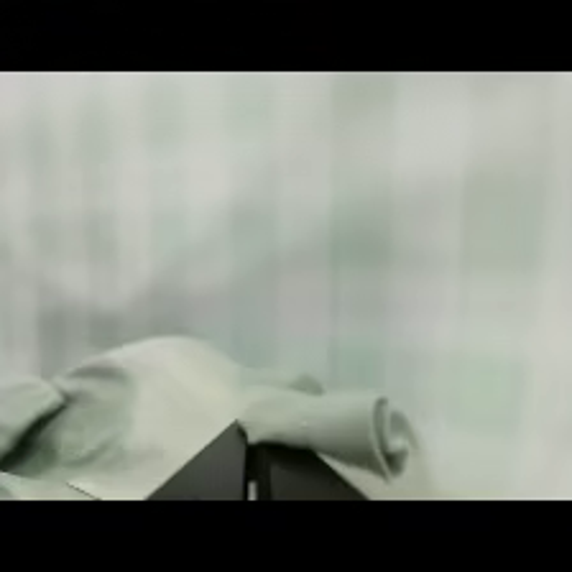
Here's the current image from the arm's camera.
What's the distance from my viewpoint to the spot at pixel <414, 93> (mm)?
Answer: 313 mm
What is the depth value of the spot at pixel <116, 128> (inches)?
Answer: 18.1 in
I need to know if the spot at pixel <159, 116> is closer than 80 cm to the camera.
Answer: yes
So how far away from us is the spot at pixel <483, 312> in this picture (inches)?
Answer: 12.4 in
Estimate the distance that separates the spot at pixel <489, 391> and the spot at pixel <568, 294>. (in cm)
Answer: 6.6 cm
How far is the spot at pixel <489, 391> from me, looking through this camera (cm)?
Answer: 32.0 cm
